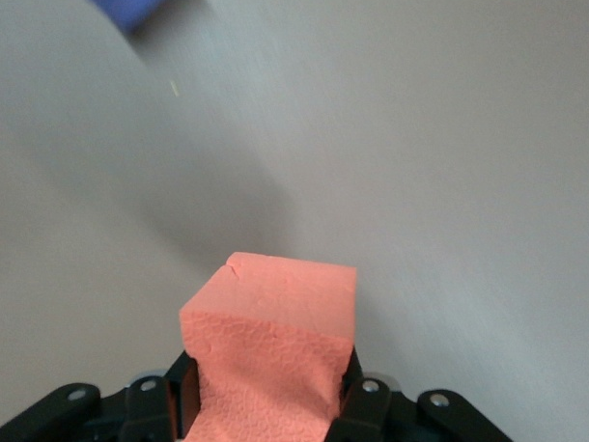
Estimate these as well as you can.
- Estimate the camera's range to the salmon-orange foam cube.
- ~0.130 meters
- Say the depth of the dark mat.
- Not in frame
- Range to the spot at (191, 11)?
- ~0.252 meters
